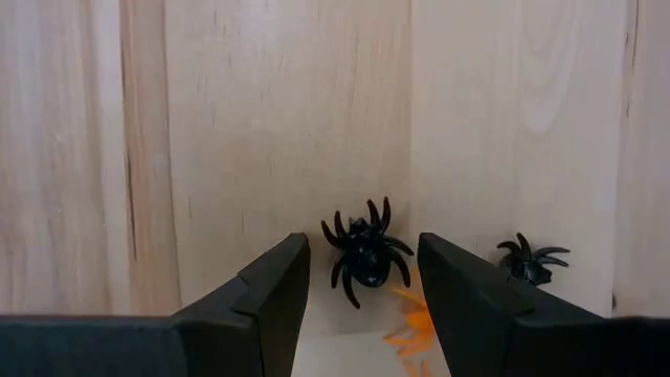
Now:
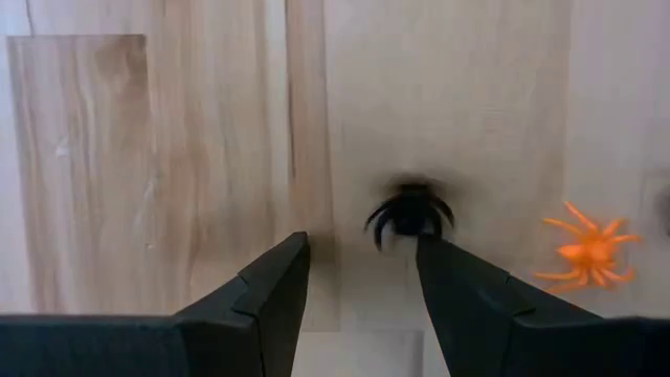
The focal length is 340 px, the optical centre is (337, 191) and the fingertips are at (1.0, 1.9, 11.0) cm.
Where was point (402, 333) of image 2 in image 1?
out of view
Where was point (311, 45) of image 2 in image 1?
[152, 113]
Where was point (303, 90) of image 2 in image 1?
[144, 164]
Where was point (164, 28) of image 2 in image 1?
out of view
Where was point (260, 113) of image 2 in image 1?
[93, 189]
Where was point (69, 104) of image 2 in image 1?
out of view
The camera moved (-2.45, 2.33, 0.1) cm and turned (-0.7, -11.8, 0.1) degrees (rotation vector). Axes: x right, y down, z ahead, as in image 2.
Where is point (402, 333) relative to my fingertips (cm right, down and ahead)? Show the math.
Match in image 1: out of view, so can't triangulate
Depth by eye ~ 11.3 cm
Right of the camera = (x - centre x) * depth / focal length = (402 - 337) * 11.3 / 340 = 2.2 cm
Down from the camera = (y - centre y) * depth / focal length = (333 - 191) * 11.3 / 340 = 4.7 cm
From the fingertips = (right, down, depth) - fingertips = (2.2, 4.7, 11.3) - (1.0, 1.9, 11.0) = (1.2, 2.8, 0.3) cm
Between the fingers? no
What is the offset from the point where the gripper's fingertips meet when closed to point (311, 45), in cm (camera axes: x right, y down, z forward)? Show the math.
Match in image 1: (152, 113)
Lens distortion: small
Corrected for the turn = (152, 113) rotated by (0.7, 11.8, -0.1) degrees = (234, 116)
Shift in x = 234 - 311 = -77 px
Pixels from centre = 234 - 337 = -103 px
Depth = (focal length * move right - pixels from centre * move ahead) / shift = (340 * (-2.45) - (-103) * 0.1) / (-77) = (-833 - (-10.3)) / (-77) = -822.7 / (-77) = 10.7 cm
Right of the camera = (x - centre x) * depth / focal length = (311 - 337) * 10.7 / 340 = -0.8 cm
Down from the camera = (y - centre y) * depth / focal length = (45 - 191) * 10.7 / 340 = -4.6 cm
From the fingertips = (right, down, depth) - fingertips = (-0.8, -4.6, 10.7) - (1.0, 1.9, 11.0) = (-1.8, -6.5, -0.3) cm
Between the fingers? no
